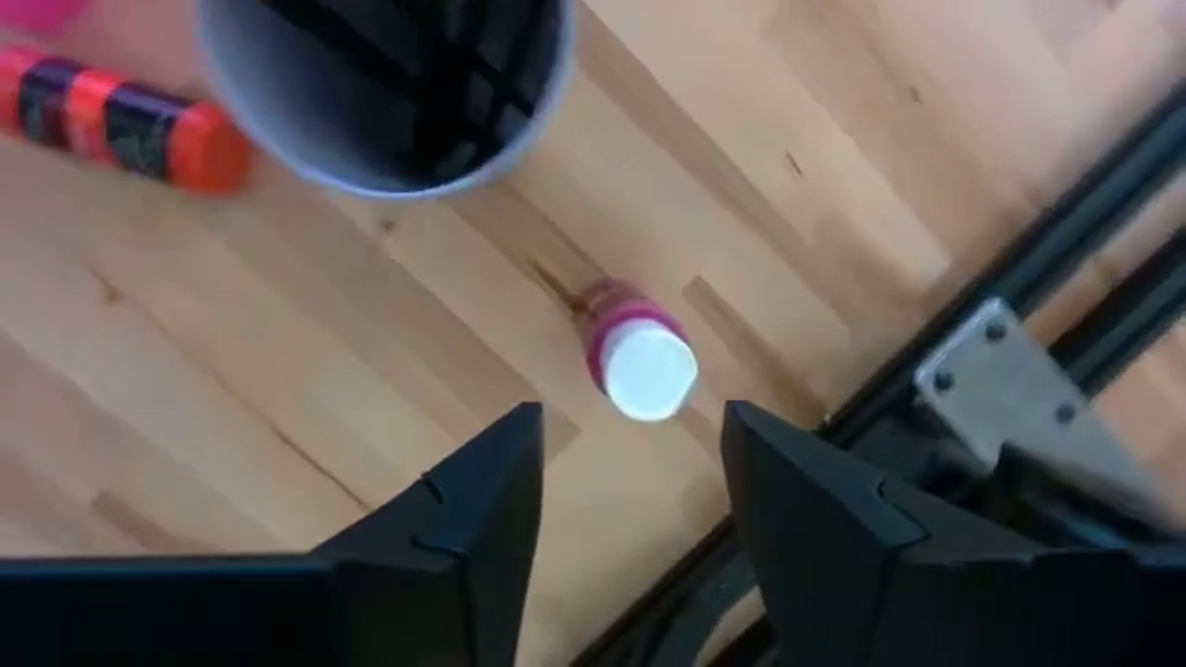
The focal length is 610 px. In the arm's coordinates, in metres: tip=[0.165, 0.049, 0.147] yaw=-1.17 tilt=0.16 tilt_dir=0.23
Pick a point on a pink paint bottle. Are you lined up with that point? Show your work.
Pink paint bottle: at (640, 358)
Going straight down, the gripper lands at: (621, 352)
Error right in the image ~ 0.006 m
Error up in the image ~ -0.002 m
Image right, in the arm's axes = (cos(yaw), sin(yaw)) = (cos(-1.17), sin(-1.17)) = (0.390, -0.921)
Image up, in the arm's axes = (-sin(yaw), cos(yaw)) = (0.921, 0.390)
Move = error right * image right + error up * image up = 0.006 * (0.390, -0.921) + (-0.002) * (0.921, 0.390) = (0.000, -0.006) m
New position = tip + move = (0.165, 0.049) + (0.000, -0.006) = (0.165, 0.043) m
Distance to move = sqrt(0.000**2 + (-0.006)**2) = 0.006 m
Lined up (within 0.02 m)? 0.006 < 0.02, so yes
